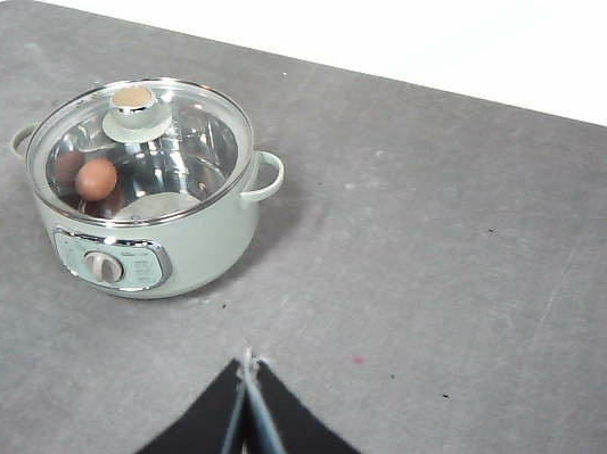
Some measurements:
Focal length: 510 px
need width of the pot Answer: The breadth of the pot is about 23.4 centimetres.
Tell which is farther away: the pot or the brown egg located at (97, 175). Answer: Comparing the brown egg located at (97, 175) and the pot, the more distant object is the brown egg.
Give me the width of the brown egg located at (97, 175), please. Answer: A grasp on the brown egg located at (97, 175) requires a jaw opening of about 5.1 centimetres.
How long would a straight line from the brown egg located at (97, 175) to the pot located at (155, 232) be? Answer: The 3D distance between the brown egg located at (97, 175) and the pot located at (155, 232) comes to 15.6 centimetres.
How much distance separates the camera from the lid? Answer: The depth of the lid is 60.7 centimetres.
